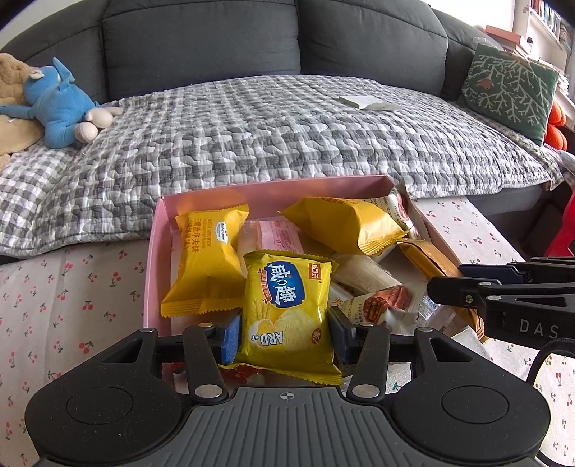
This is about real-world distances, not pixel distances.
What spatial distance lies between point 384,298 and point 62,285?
0.312 metres

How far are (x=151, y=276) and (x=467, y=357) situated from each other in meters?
0.190

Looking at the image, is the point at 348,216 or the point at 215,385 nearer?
the point at 215,385

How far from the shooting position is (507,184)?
394mm

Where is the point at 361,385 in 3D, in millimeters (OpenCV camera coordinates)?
(19, 36, 61)

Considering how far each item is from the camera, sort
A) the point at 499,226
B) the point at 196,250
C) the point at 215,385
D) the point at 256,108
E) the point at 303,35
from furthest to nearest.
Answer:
the point at 303,35, the point at 499,226, the point at 256,108, the point at 196,250, the point at 215,385

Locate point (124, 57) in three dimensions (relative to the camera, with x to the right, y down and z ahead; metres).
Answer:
(-0.432, -0.503, 0.473)

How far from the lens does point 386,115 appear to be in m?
0.378

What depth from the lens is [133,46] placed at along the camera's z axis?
464mm

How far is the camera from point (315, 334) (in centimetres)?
13.0

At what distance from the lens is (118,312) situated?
0.205m

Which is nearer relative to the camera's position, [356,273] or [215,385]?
[215,385]

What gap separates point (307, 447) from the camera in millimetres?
43

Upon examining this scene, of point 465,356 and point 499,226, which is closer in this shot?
point 465,356

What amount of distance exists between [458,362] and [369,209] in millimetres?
156

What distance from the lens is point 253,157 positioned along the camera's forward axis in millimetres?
296

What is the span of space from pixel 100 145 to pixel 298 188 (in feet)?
1.065

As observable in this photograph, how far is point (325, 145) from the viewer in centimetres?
31.0

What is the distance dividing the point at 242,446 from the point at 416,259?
0.175 metres

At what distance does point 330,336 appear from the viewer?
130 mm

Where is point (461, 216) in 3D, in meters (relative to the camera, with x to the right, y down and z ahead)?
(0.250, -0.046, 0.328)

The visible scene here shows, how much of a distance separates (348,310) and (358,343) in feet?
0.227

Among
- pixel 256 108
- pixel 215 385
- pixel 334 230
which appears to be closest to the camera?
pixel 215 385
